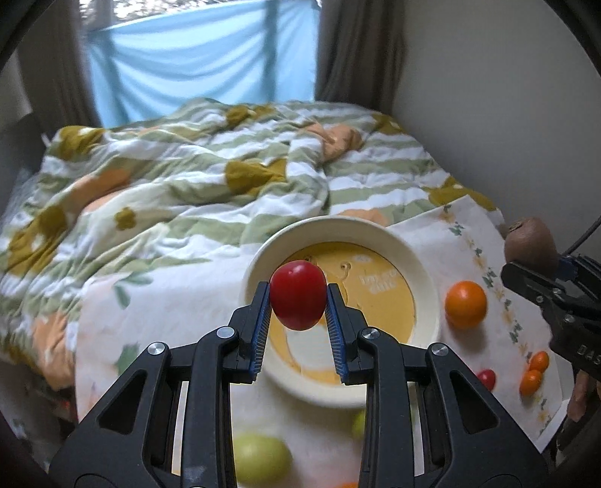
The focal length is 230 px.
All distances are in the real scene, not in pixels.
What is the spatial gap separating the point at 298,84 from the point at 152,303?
139.5 centimetres

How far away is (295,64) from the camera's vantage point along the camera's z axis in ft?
3.427

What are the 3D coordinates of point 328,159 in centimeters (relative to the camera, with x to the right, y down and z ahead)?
(9.1, -27.0, 70.6)

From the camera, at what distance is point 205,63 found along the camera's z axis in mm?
890

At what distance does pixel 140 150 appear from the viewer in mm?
574

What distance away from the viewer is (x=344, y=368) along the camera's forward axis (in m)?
0.067

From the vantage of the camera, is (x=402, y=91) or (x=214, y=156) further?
(x=402, y=91)

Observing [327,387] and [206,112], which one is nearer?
[327,387]

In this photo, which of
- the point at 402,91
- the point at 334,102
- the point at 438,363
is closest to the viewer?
the point at 438,363

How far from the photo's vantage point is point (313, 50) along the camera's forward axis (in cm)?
99.2

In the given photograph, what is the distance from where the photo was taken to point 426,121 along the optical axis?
90.1 cm

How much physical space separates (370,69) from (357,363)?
142.4 cm

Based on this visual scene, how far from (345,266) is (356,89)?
4.129 feet

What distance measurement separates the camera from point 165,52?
0.752 meters

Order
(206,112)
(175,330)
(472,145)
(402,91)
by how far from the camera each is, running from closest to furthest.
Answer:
(175,330) → (472,145) → (206,112) → (402,91)

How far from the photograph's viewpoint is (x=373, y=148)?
770 mm

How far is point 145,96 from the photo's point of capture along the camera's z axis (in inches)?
35.37

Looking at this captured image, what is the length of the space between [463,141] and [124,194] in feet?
4.042

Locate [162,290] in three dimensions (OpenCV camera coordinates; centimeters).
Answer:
(-15.8, 5.6, 23.0)

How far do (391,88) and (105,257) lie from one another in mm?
1487

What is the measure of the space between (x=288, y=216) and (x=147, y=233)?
1.177 ft

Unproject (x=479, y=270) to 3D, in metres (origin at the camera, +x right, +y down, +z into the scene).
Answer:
(0.266, 0.044, 0.269)
